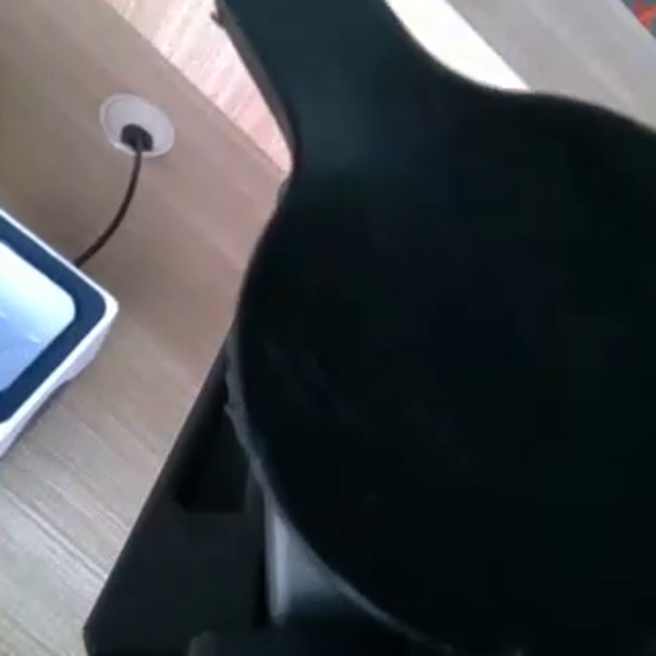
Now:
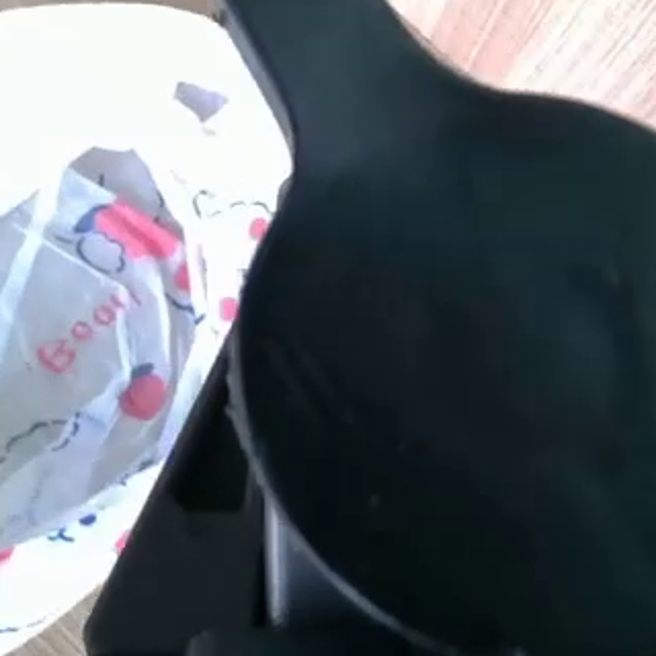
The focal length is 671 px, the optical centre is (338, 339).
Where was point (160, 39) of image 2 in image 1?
out of view
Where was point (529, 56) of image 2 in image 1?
[164, 3]
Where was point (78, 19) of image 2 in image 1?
out of view
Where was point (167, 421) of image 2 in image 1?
out of view
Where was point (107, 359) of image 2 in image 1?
out of view
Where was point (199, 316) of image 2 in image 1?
out of view
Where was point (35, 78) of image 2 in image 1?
out of view
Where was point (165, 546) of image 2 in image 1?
on the gripper
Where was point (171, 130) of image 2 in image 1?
out of view
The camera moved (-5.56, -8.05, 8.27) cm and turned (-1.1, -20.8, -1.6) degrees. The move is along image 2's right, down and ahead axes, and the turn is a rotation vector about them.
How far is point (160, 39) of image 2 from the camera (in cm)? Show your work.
Match in image 1: out of view, so can't triangulate
Depth ≈ 32.0 cm
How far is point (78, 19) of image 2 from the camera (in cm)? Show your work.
Match in image 1: out of view, so can't triangulate
Depth ≈ 30.1 cm
